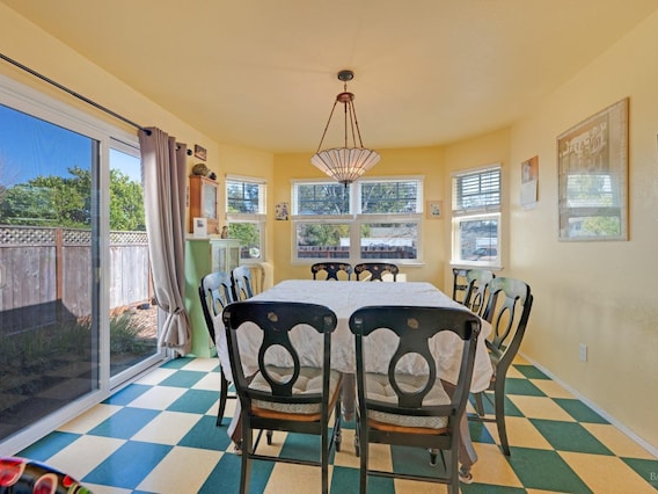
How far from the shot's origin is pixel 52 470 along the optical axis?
548 mm

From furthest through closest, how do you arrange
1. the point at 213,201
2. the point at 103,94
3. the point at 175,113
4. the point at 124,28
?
the point at 213,201 → the point at 175,113 → the point at 103,94 → the point at 124,28

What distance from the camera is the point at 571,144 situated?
274 cm

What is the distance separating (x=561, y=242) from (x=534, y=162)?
2.97ft

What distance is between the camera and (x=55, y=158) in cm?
217

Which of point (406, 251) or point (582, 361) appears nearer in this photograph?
point (582, 361)

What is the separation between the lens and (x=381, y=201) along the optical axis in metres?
4.69

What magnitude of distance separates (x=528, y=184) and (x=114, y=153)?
393 centimetres

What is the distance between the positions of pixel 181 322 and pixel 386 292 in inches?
78.6

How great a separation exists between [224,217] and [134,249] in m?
1.58

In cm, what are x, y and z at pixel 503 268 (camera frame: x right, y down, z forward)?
(204, 25, 389)

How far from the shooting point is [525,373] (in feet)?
10.2

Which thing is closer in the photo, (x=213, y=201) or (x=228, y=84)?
(x=228, y=84)

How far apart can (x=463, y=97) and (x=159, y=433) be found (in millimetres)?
3595

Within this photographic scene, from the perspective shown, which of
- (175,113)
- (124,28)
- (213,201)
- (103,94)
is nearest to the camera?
(124,28)

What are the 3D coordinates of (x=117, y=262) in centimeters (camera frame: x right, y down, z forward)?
(-183, 13, 278)

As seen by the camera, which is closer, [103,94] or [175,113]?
[103,94]

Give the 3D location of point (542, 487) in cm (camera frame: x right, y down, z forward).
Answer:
(106, 120, 167)

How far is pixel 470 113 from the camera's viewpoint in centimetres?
340

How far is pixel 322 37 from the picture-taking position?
2110 millimetres

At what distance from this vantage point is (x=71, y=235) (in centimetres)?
229

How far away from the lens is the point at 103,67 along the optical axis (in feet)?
8.03

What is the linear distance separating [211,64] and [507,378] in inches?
143
